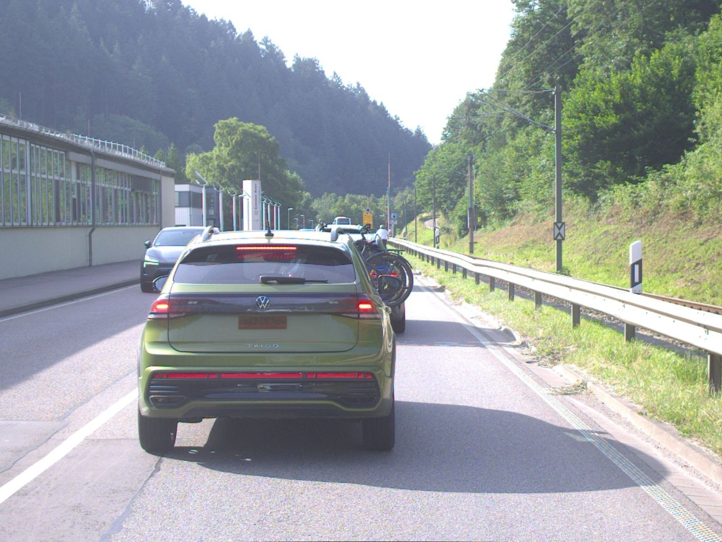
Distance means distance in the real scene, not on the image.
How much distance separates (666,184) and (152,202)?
84.8ft

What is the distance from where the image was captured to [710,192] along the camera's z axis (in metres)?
63.2

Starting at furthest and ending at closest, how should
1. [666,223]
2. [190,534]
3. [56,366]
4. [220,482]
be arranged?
[666,223], [56,366], [220,482], [190,534]

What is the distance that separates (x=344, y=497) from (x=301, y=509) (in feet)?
1.64

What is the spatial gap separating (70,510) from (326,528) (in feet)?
4.73

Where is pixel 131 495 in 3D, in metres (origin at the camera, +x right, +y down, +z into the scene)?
(-1.31, 1.27, 8.85)

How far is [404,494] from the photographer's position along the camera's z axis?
9056 mm

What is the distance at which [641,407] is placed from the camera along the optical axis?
12.7 m

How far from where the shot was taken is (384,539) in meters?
7.63

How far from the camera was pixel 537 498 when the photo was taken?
29.1 feet

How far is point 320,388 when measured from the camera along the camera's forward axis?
30.6ft

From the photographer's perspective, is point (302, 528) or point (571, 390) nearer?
point (302, 528)

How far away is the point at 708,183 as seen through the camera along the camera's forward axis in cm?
6474

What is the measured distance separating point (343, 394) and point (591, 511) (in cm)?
173

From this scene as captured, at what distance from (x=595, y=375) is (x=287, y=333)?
6673mm

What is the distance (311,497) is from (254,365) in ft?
3.17

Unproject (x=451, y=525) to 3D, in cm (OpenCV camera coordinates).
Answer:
(47, 130, 798)

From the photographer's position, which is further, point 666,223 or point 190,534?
point 666,223

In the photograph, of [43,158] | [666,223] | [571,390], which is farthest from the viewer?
[666,223]

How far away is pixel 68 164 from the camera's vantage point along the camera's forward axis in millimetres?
47952

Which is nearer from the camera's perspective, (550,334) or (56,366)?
(56,366)

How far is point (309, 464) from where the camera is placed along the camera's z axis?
9.63 m

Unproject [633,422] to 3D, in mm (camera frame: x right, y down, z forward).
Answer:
(2195, 1218, 12470)
